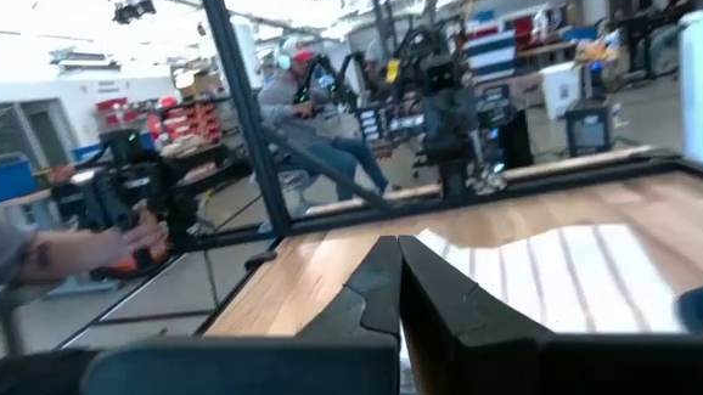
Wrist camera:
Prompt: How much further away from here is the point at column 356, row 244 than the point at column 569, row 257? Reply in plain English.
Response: That's about 299 millimetres.

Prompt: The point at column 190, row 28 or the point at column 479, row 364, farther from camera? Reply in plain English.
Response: The point at column 190, row 28 is further away.

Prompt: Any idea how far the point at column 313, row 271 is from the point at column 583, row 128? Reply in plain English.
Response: Estimated: 2834 millimetres.

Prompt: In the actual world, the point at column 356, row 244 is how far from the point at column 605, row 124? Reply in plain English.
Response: ~2745 millimetres

